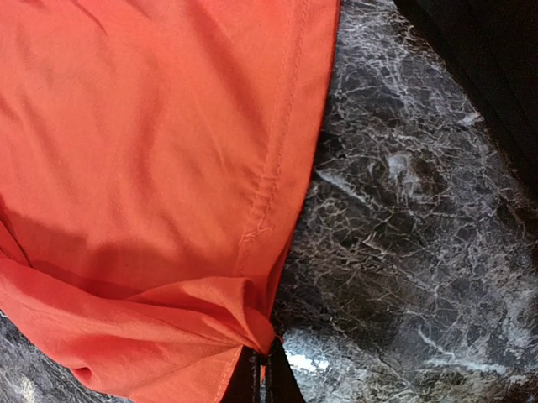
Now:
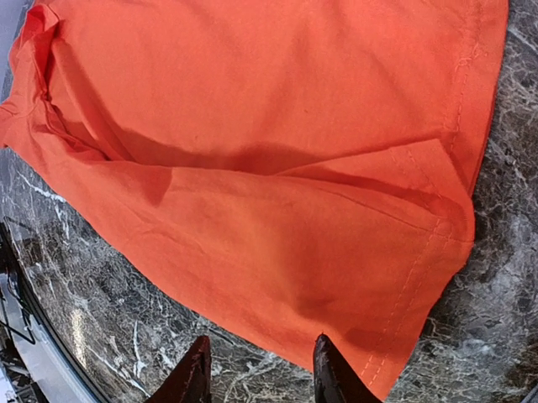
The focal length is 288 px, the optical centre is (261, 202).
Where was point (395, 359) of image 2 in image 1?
out of view
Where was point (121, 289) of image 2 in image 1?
[48, 386]
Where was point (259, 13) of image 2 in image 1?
[96, 170]
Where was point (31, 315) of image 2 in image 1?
out of view
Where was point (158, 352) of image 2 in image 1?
out of view
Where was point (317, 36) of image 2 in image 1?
[141, 205]
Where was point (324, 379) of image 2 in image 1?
on the gripper
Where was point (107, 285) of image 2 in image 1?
[36, 381]
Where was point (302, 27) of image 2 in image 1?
[128, 193]
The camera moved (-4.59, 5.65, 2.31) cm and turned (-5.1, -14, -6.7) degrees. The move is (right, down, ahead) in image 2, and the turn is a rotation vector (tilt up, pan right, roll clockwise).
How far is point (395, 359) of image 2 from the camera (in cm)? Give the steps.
Same point in image 1: out of view, so can't triangulate
Depth ~ 9.5 cm
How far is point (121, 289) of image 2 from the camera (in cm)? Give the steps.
Same point in image 1: (48, 386)
Lens distortion: too large to triangulate
Depth ~ 19.9 cm
